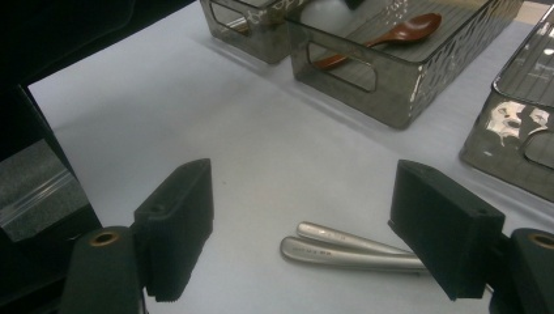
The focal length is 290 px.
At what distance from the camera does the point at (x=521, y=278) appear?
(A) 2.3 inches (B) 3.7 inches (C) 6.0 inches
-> A
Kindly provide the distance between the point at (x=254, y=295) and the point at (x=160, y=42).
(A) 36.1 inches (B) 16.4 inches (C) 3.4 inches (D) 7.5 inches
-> B
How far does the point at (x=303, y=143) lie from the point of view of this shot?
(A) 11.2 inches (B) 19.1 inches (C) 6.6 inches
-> A
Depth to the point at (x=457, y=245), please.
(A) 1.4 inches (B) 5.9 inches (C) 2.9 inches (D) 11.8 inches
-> C
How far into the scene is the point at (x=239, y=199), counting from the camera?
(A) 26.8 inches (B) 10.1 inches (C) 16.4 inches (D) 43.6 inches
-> B
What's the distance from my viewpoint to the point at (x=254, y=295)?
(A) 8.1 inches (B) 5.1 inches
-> A
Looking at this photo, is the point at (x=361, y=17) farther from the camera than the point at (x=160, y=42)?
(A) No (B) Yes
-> A
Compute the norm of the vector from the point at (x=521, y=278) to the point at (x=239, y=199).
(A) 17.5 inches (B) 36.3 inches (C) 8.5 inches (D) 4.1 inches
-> C
